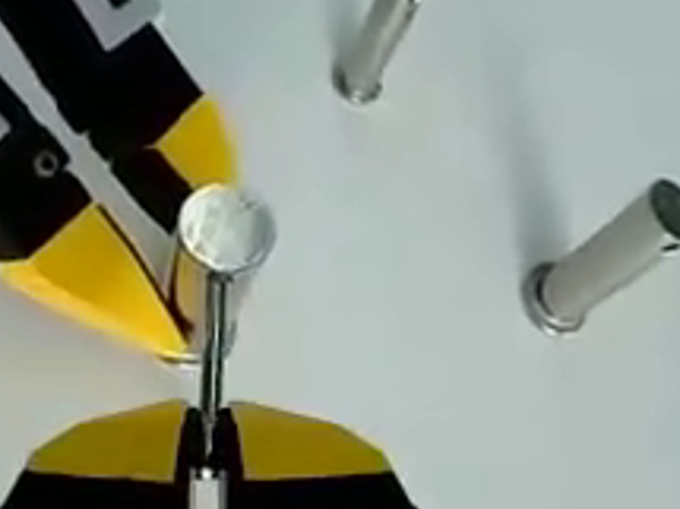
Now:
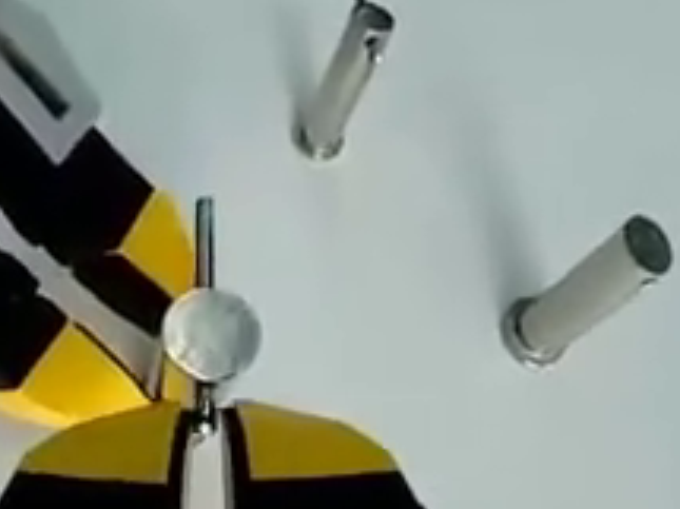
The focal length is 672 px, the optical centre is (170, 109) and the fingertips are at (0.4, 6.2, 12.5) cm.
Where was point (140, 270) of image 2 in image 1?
[172, 166]
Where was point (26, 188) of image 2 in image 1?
[74, 70]
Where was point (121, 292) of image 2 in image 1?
[150, 188]
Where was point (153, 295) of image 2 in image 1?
[178, 191]
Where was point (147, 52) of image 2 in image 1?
out of view
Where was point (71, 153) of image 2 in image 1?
[123, 42]
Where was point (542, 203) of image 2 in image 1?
[570, 169]
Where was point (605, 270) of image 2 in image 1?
[629, 236]
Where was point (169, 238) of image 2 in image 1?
[207, 139]
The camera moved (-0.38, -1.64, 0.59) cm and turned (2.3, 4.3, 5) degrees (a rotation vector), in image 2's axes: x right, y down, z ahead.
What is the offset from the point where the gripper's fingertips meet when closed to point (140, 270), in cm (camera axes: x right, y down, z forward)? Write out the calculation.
Match in image 1: (172, 166)
Lens distortion: small
Without the rotation = (172, 166) rotated by (-2.3, -4.3, -5) degrees = (128, 195)
Parallax in y = 195 - 270 = -75 px
Pixels from centre = 195 - 109 = 86 px
Depth = (focal length * move down - pixels from centre * move ahead) / parallax = (672 * (-1.64) - 86 * 0.59) / (-75) = (-1102.08 - 50.74) / (-75) = -1152.82 / (-75) = 15.4 cm
Right of the camera = (x - centre x) * depth / focal length = (140 - 170) * 15.4 / 672 = -0.7 cm
Down from the camera = (y - centre y) * depth / focal length = (270 - 109) * 15.4 / 672 = 3.7 cm
Offset = (right, down, depth) - fingertips = (-0.7, 3.7, 15.4) - (0.4, 6.2, 12.5) = (-1.1, -2.5, 2.9) cm
Would the fingertips close on that exact spot? no
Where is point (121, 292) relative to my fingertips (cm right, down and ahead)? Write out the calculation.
Match in image 1: (150, 188)
Lens distortion: too large to triangulate
Estimated depth: about 15.9 cm
Right of the camera: about -1.2 cm
Down from the camera: about 4.5 cm
Offset = (right, down, depth) - fingertips = (-1.2, 4.5, 15.9) - (0.4, 6.2, 12.5) = (-1.6, -1.7, 3.4) cm
Would the fingertips close on that exact spot? no
